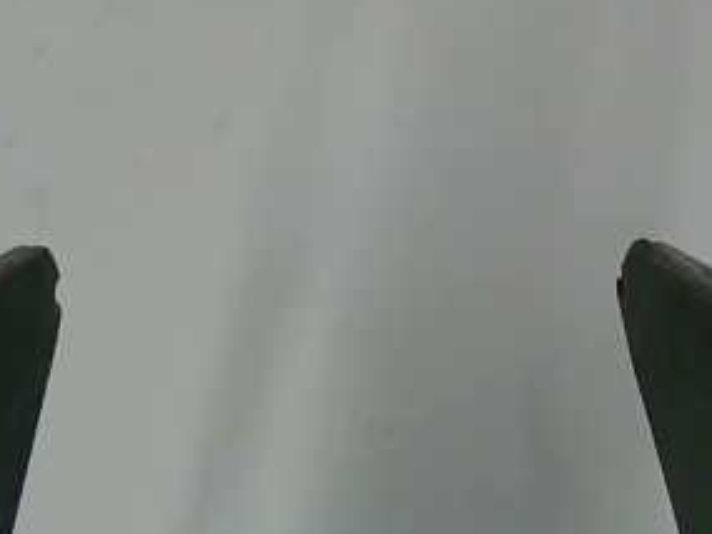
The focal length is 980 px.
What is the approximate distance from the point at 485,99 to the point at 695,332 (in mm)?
279

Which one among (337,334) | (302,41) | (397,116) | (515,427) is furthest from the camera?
(302,41)

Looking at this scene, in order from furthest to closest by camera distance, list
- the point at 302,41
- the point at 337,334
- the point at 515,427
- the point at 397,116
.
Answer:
the point at 302,41 > the point at 397,116 > the point at 337,334 > the point at 515,427

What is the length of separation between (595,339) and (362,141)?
12.4 centimetres

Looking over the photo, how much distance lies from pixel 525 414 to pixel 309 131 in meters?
0.15

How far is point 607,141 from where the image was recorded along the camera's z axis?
0.37 m

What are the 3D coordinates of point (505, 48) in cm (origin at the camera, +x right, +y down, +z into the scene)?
(6.0, -9.1, 39.8)

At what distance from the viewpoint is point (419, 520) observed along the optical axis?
1.068ft

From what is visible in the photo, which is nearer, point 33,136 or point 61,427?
point 61,427

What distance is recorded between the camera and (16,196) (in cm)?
42.9

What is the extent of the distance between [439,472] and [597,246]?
0.318ft

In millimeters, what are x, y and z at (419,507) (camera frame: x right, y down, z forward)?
(20, 76, 327)

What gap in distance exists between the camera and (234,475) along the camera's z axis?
34.8 cm

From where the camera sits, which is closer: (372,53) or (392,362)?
(392,362)

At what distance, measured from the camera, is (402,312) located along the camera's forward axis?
0.36 metres

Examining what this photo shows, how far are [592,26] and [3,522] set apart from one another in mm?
325

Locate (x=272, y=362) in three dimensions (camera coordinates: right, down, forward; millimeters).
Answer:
(-32, 33, 363)

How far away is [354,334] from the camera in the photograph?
359 millimetres

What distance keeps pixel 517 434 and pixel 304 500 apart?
0.07 m

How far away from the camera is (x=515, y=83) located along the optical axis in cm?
39.1

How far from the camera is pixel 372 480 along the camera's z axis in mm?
334

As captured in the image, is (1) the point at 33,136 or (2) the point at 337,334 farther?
(1) the point at 33,136

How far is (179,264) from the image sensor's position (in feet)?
1.29
